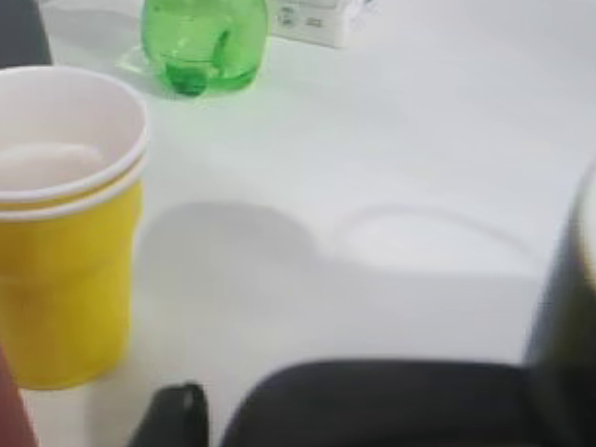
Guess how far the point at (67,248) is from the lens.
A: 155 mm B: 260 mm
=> B
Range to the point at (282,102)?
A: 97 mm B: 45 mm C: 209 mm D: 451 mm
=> D
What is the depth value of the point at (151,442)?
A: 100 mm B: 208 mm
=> A
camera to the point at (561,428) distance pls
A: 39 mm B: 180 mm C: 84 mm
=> C
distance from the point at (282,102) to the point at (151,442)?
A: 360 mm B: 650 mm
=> A
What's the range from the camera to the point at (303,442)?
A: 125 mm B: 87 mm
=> B
